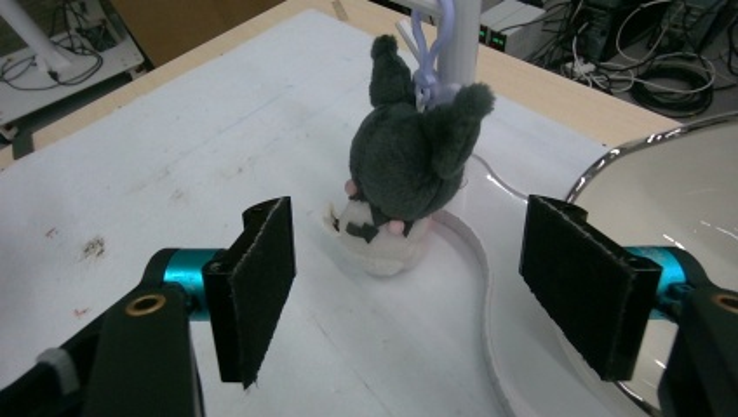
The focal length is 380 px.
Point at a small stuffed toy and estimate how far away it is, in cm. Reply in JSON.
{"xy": [411, 145], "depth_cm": 17.6}
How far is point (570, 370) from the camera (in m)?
0.18
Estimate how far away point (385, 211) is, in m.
0.20
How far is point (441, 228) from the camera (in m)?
0.26
